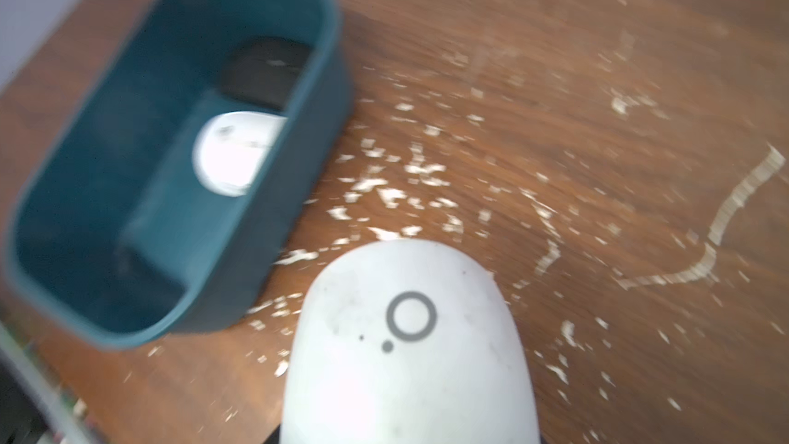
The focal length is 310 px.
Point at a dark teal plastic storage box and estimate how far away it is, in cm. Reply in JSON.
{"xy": [142, 256], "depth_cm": 24.4}
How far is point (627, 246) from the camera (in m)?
0.186
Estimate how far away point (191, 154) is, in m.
0.260
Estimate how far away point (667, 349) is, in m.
0.169
